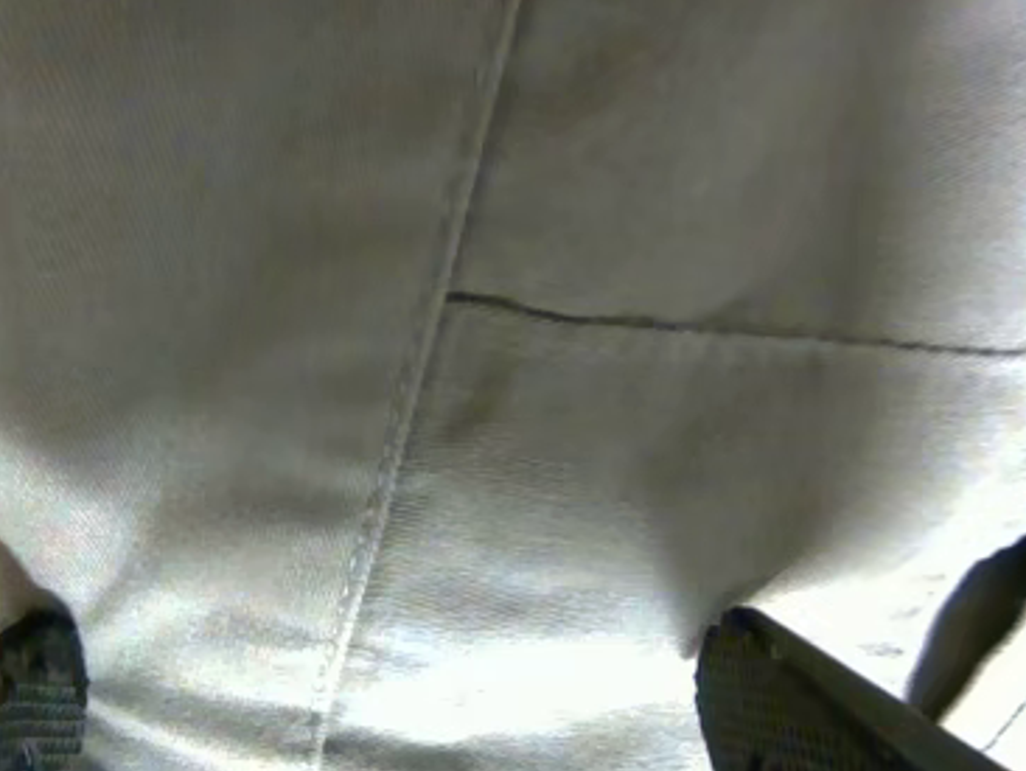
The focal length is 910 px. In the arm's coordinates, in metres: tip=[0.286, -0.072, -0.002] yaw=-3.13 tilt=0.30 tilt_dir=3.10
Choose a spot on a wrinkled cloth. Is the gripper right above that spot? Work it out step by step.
Wrinkled cloth: at (500, 220)
Going straight down, the gripper lands at: (378, 651)
Gap right in the picture ≈ 0.011 m
Gap up in the picture ≈ 0.047 m
Picture right, in the arm's axes = (cos(yaw), sin(yaw)) = (cos(-3.13), sin(-3.13)) = (-1.000, -0.012)
Picture up, in the arm's axes = (-sin(yaw), cos(yaw)) = (0.012, -1.000)
Move = gap right · picture right + gap up · picture up = 0.011 · (-1.000, -0.012) + 0.047 · (0.012, -1.000) = (-0.010, -0.047) m
New position = tip + move = (0.286, -0.072) + (-0.010, -0.047) = (0.276, -0.119) m
Distance to move = √((-0.010)² + (-0.047)²) = 0.048 m
Lined up (within 0.02 m)? 0.048 ≥ 0.02, so no
